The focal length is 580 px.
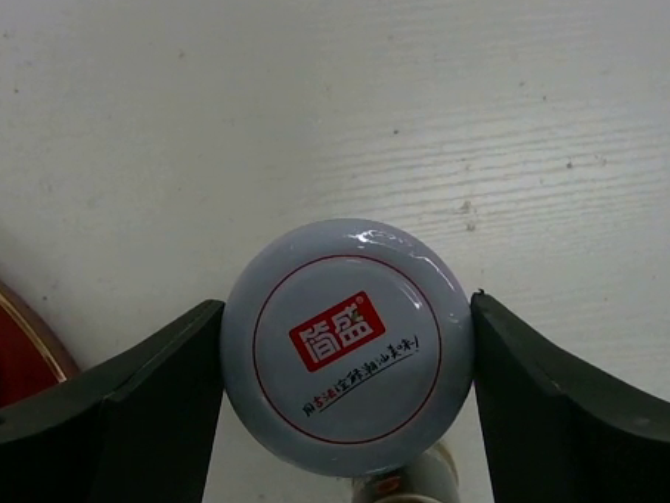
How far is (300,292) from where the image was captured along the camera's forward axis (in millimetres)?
137

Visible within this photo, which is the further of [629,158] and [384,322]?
[629,158]

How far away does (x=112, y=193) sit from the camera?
0.797 ft

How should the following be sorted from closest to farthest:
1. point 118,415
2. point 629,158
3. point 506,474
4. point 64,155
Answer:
point 118,415
point 506,474
point 629,158
point 64,155

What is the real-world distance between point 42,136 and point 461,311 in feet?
0.648

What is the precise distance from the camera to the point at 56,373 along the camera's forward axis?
21.5 centimetres

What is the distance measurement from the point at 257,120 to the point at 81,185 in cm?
7.8

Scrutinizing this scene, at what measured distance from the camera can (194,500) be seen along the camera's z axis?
126mm

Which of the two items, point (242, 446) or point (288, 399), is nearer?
point (288, 399)

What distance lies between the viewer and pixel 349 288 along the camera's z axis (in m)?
0.136

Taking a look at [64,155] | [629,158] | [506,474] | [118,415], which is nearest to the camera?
[118,415]

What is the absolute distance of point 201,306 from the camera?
141 millimetres

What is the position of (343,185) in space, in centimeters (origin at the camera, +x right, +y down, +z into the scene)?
(0.4, -2.7, 23.4)

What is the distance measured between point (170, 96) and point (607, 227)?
0.606 ft

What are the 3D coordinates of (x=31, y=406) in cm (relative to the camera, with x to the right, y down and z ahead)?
(-4.4, 2.2, 8.7)

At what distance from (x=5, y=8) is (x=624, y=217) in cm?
27.1

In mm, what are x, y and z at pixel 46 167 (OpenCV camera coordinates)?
(-120, -35, 246)

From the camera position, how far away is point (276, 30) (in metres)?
0.237

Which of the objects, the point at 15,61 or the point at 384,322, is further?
the point at 15,61

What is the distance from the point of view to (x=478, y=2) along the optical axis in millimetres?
230

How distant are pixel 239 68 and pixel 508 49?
110 millimetres

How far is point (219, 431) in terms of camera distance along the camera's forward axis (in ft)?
0.780
